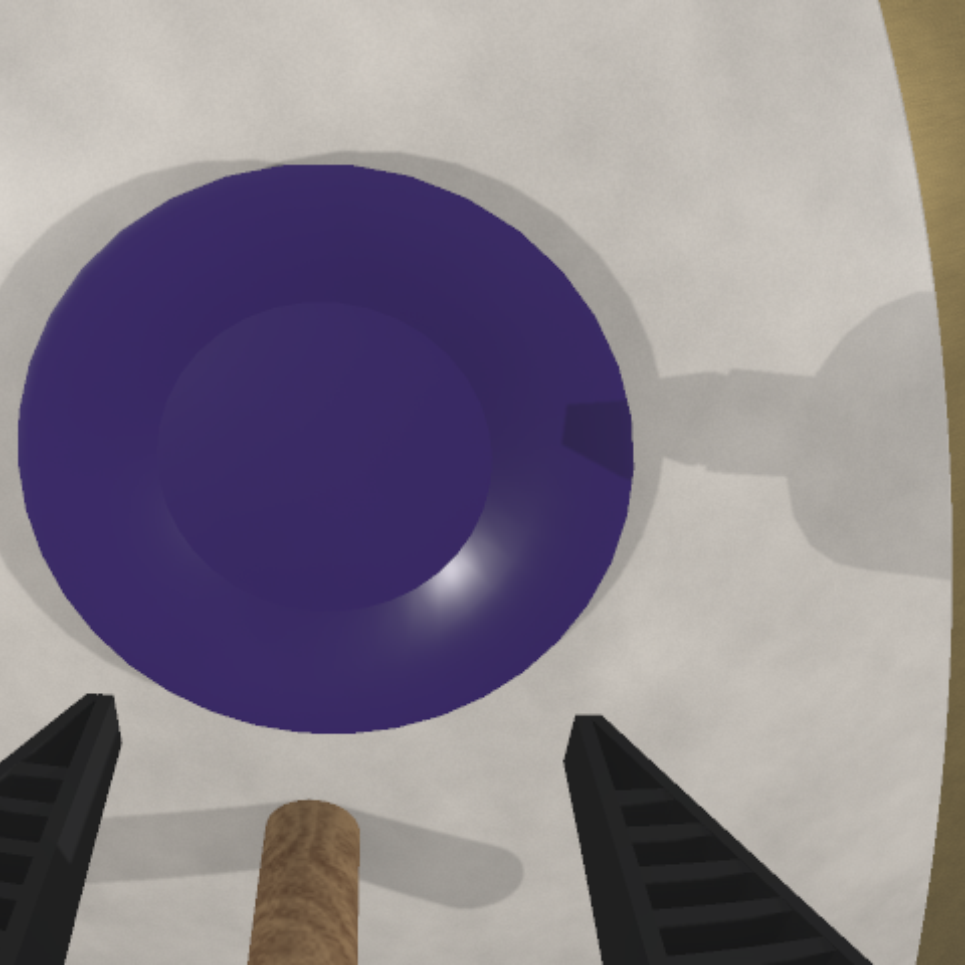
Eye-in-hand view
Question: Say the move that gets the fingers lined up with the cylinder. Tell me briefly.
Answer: 1.7 centimeters left and 13.6 centimeters down.

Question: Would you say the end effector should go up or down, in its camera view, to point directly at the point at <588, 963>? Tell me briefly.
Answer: Should be down.

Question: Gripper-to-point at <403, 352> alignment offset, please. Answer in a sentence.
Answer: Translate 1.1 centimeters right and 1.1 centimeters up.

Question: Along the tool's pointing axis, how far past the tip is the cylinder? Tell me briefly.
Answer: Still 7.5 centimeters.

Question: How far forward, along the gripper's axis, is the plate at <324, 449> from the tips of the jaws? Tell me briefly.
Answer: About 11.5 centimeters, forward only.

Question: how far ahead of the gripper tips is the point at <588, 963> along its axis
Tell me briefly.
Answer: 10.6 centimeters forward.

